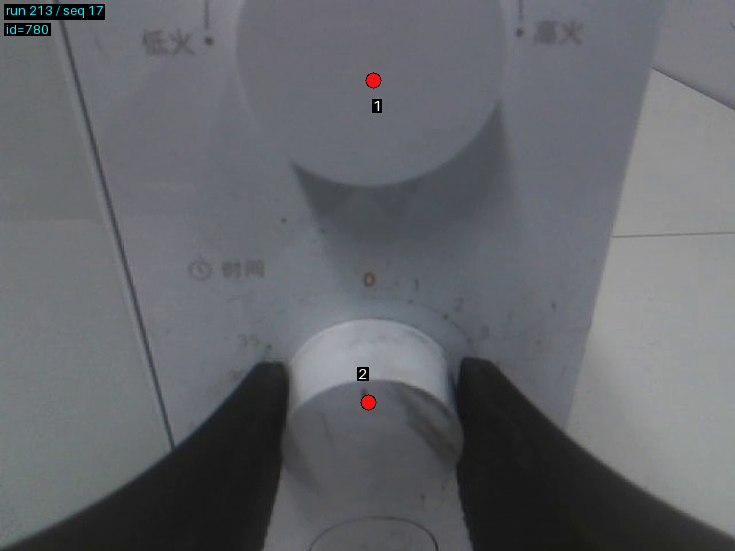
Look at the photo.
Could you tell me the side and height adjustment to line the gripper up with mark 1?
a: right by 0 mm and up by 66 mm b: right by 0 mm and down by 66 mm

a

